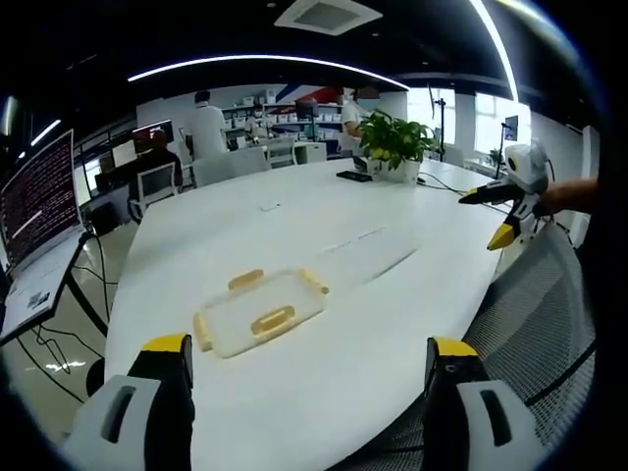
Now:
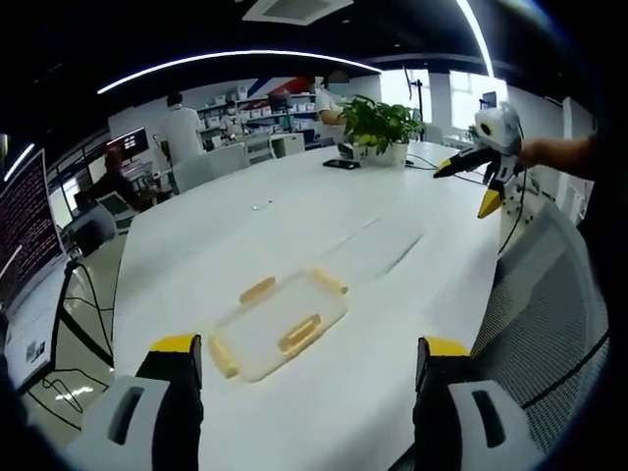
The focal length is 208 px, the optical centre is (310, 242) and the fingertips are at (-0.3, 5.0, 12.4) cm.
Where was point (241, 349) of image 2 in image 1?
[221, 329]
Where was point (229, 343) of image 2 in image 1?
[211, 322]
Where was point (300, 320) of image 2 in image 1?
[274, 308]
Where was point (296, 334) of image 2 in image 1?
[268, 320]
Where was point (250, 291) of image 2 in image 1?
[238, 280]
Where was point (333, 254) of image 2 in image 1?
[323, 257]
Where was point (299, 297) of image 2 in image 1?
[283, 291]
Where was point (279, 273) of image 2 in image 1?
[269, 267]
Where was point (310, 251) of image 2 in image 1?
[303, 252]
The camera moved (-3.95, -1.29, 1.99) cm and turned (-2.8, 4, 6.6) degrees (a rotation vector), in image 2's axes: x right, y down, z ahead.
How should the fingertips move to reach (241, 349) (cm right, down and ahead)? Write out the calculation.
In image 1: (221, 329)
Lens distortion: too large to triangulate
Depth by eye ~ 22.5 cm
Right of the camera ~ -8.6 cm
Down from the camera ~ 13.4 cm
Offset = (right, down, depth) - fingertips = (-8.6, 13.4, 22.5) - (-0.3, 5.0, 12.4) = (-8.3, 8.4, 10.1) cm
Would closing now pinch that exact spot? no
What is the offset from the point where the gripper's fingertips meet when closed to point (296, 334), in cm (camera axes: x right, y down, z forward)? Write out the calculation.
In image 1: (268, 320)
Lens distortion: small
With the camera's turn undone = (268, 320) rotated by (2.8, -4, -6.6) degrees = (262, 315)
Disparity in x = 262 - 296 = -34 px
Pixels from centre = 262 - 310 = -48 px
Depth = (focal length * move right - pixels from centre * move ahead) / disparity = (208 * (-3.95) - (-48) * 1.99) / (-34) = (-821.6 - (-95.52)) / (-34) = -726.08 / (-34) = 21.4 cm
Right of the camera ~ -1.5 cm
Down from the camera ~ 10.1 cm
Offset = (right, down, depth) - fingertips = (-1.5, 10.1, 21.4) - (-0.3, 5.0, 12.4) = (-1.2, 5.1, 9.0) cm
Would closing now pinch that exact spot? no
